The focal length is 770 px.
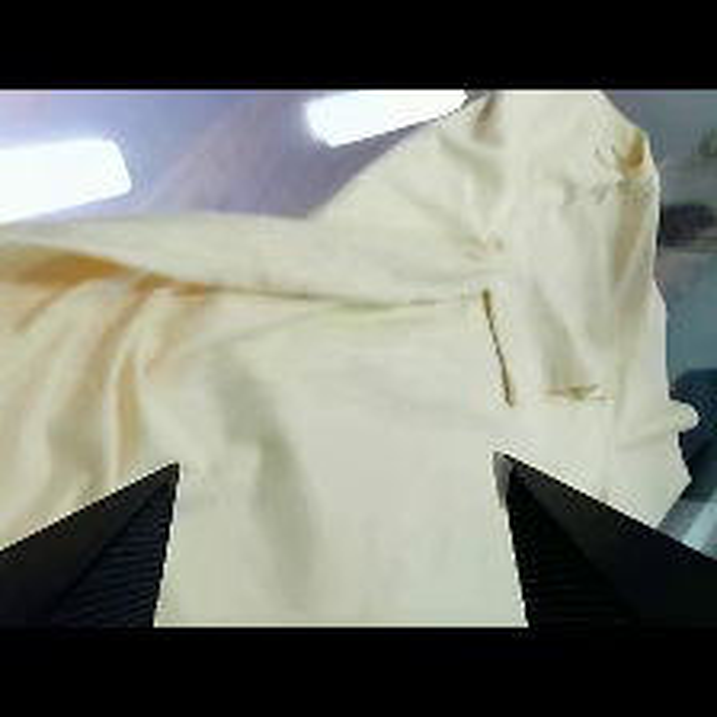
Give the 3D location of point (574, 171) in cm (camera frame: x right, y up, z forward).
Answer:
(18.0, 15.0, 57.6)

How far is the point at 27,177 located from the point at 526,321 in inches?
14.12

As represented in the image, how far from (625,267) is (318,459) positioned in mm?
384

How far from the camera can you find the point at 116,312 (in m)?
0.312

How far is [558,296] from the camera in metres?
0.564

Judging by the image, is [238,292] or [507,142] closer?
[238,292]

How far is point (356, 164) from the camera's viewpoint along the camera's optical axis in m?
0.415

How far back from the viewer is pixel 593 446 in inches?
23.99

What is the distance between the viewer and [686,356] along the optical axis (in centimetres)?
79.9

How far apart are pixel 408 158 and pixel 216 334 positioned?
0.175 meters

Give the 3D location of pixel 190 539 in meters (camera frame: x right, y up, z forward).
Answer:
(-0.063, -0.074, 0.338)

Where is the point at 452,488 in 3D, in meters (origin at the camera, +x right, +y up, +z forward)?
(0.073, -0.073, 0.475)

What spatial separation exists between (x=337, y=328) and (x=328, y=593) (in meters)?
0.137

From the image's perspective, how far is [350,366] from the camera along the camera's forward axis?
40.9 cm

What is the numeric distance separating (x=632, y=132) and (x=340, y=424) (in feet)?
1.376

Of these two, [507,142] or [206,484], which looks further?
[507,142]

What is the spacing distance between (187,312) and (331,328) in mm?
88

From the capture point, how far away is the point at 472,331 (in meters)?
0.488

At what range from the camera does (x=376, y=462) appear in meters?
0.422

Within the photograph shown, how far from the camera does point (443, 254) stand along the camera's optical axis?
462 mm
